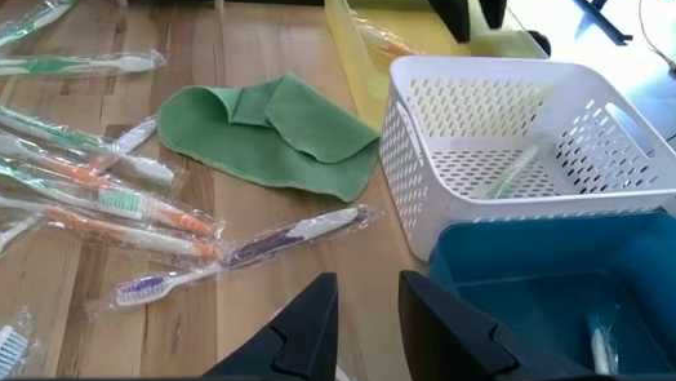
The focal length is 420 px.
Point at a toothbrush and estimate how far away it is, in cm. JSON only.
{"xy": [143, 291], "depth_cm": 25.3}
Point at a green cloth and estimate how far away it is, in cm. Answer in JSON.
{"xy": [265, 131], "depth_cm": 36.4}
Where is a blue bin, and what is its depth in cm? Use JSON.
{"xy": [548, 271], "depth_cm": 31.2}
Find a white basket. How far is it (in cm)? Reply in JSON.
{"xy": [474, 106], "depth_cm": 36.7}
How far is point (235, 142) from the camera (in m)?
0.35
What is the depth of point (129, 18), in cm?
44.5
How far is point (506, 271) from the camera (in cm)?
30.2
